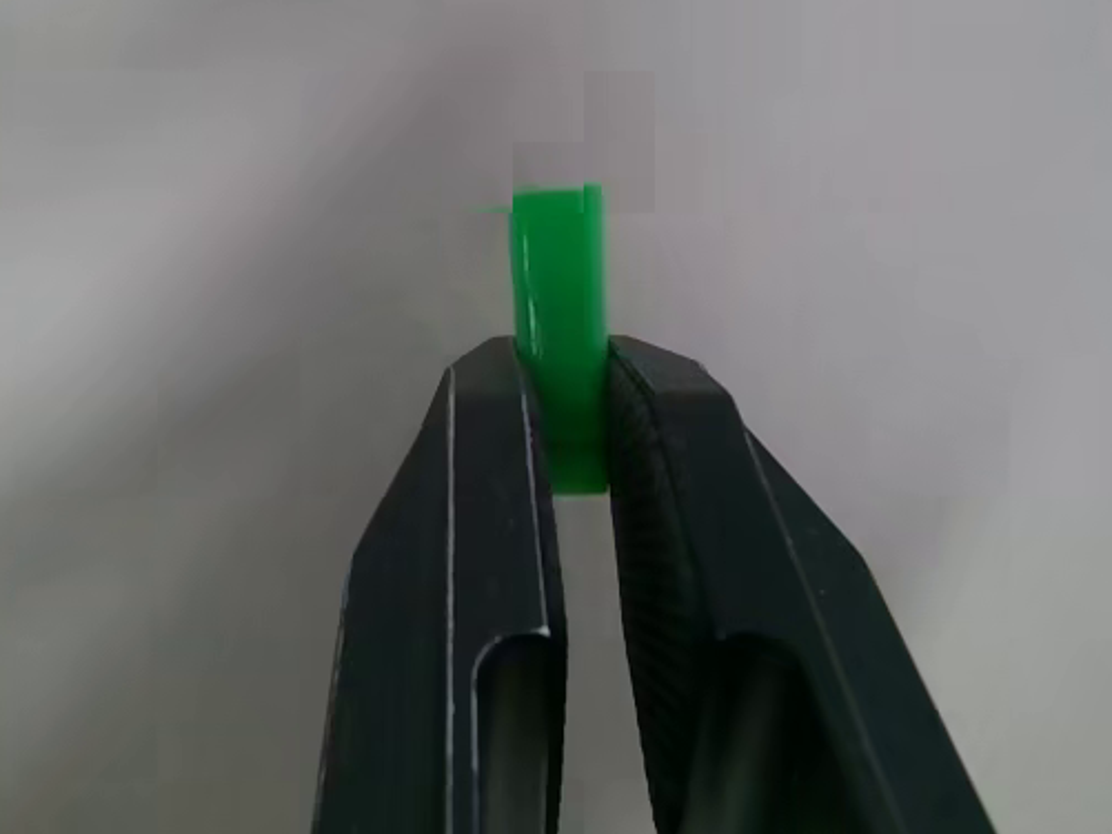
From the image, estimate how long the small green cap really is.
Approximately 31 millimeters.
